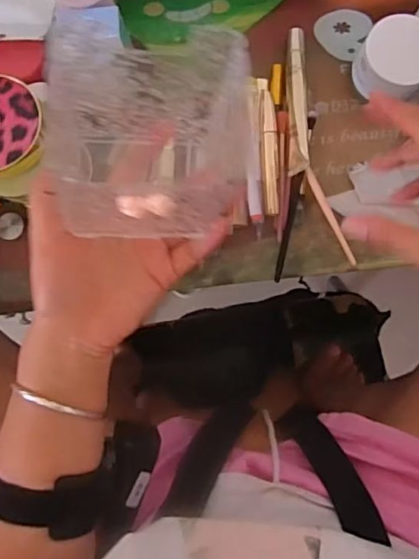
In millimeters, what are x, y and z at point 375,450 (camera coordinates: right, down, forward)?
(134, 134, 471)

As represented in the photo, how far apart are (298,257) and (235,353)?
32.5cm

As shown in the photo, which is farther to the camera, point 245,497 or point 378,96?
point 245,497

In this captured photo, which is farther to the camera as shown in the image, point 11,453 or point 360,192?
point 360,192

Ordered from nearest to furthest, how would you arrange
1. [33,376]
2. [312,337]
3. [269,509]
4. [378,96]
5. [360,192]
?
1. [378,96]
2. [33,376]
3. [269,509]
4. [360,192]
5. [312,337]

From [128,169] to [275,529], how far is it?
0.243m

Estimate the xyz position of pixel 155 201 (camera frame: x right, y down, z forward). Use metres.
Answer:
(-0.028, -0.041, 0.281)

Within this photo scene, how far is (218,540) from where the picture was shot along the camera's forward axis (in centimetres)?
35.9

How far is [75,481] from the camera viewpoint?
36.5 cm

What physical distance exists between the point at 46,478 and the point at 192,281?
0.212 m

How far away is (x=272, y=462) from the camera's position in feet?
1.473

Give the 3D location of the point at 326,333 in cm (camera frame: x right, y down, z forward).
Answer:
(16.8, 7.3, 81.2)

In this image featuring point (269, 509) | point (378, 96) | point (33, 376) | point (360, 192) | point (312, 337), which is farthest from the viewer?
point (312, 337)

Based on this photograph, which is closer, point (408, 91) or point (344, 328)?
point (408, 91)

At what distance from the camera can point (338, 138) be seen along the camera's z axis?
1.670ft

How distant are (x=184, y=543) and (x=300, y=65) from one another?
1.274 feet

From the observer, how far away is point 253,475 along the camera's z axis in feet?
1.440

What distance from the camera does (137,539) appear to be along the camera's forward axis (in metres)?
0.353

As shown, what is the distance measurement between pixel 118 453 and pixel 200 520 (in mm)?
72

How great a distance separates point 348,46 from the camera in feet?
1.664

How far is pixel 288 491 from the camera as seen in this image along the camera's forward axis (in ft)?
1.395

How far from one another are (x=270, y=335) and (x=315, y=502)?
15.93 inches

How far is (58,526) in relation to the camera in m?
0.356
